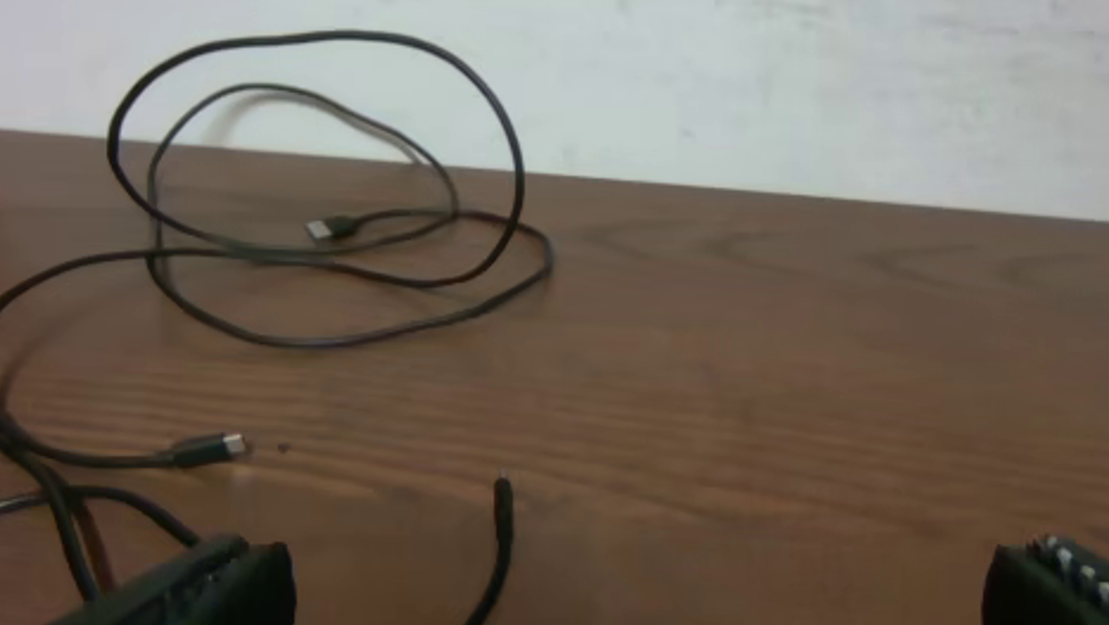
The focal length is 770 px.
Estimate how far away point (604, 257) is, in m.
0.505
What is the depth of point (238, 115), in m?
0.596
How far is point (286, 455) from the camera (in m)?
0.336
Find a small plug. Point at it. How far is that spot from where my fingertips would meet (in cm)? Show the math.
Where the fingertips would meet: pixel (636, 580), depth: about 9.5 cm
Small plug: pixel (203, 450), depth: about 32.4 cm
Ahead = object depth - fingertip depth = 32.4 - 9.5 = 22.9 cm
Right of the fingertips: about -18.6 cm
Down from the fingertips: about 2.7 cm
Straight-line distance = sqrt(ahead^2 + right^2 + down^2) = sqrt(22.9^2 + (-18.6)^2 + 2.7^2) = 29.6 cm
